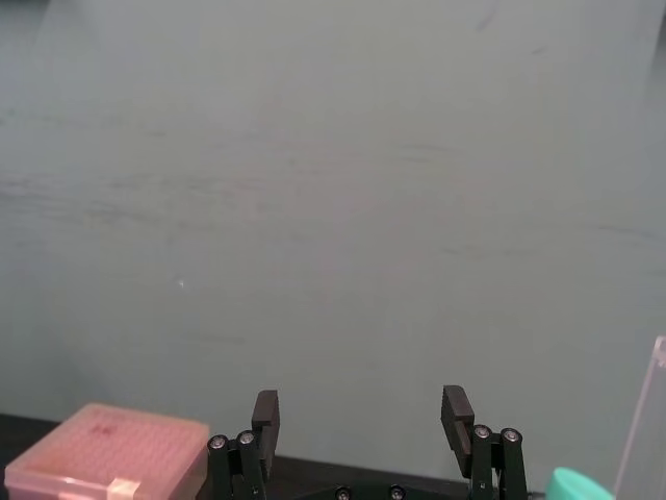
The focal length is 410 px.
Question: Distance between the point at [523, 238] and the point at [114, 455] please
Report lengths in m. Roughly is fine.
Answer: Best guess: 0.54 m.

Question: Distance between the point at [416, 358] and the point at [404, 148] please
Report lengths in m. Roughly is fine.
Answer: Best guess: 0.32 m.

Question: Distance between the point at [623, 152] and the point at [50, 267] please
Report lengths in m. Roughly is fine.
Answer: Best guess: 0.89 m.

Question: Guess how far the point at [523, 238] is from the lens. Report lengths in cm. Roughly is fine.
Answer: The point at [523, 238] sits about 58 cm away.

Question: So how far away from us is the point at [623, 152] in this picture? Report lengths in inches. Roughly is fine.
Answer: That's 21 in.

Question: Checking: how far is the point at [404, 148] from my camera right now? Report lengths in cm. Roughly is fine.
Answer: Approximately 57 cm.

